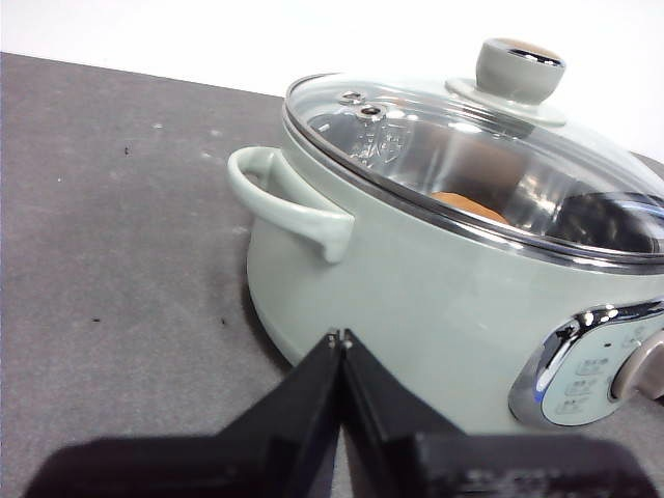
Operator: Compared with the spot at (x=72, y=79), is the steamer at (x=415, y=301) farther from the camera? Write 1 for yes and 0 for no.
Robot: 0
Operator: whether the spot at (x=400, y=365) is farther from the viewer than the spot at (x=284, y=85)
Write 1 for yes and 0 for no.
Robot: 0
Operator: distance camera the spot at (x=75, y=298)
Measure in metres. Number only.
Robot: 0.290
